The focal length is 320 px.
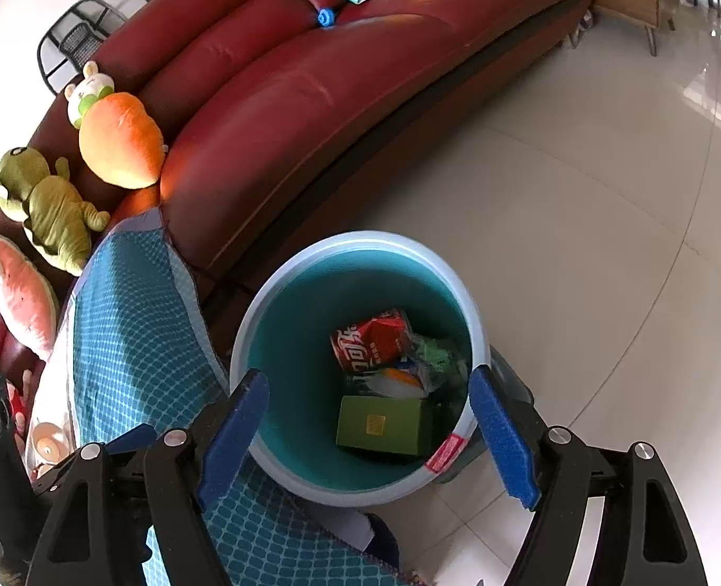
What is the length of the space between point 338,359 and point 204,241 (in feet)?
1.10

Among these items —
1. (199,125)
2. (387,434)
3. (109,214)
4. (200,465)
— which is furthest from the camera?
(109,214)

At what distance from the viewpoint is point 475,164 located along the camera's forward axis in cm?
79.0

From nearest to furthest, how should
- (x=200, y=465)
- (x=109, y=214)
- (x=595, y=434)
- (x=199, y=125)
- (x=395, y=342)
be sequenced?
(x=200, y=465) < (x=395, y=342) < (x=595, y=434) < (x=199, y=125) < (x=109, y=214)

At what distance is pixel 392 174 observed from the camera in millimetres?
703

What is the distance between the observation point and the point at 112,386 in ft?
0.94

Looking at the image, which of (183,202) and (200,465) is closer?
(200,465)

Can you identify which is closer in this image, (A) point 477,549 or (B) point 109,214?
(A) point 477,549

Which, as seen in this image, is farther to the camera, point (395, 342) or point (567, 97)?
point (567, 97)

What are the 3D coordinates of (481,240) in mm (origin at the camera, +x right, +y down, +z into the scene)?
(278, -120, 700)

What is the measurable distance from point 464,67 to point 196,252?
0.71 meters

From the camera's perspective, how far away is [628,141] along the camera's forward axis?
616 mm

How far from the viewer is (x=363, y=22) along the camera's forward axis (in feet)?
1.82

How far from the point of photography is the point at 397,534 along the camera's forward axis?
0.53 metres

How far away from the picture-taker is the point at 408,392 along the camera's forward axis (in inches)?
14.17

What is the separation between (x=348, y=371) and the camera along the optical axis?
1.239ft

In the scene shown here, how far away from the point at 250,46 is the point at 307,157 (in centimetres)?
61.6

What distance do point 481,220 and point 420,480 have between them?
0.66 metres

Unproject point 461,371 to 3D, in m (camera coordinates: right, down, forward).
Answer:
(0.111, 0.086, 0.336)

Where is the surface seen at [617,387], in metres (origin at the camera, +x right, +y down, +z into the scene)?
(0.494, 0.186, 0.459)

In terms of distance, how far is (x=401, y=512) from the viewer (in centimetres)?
54.6

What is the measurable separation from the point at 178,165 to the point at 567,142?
39.36 inches

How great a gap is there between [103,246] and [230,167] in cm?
30.1
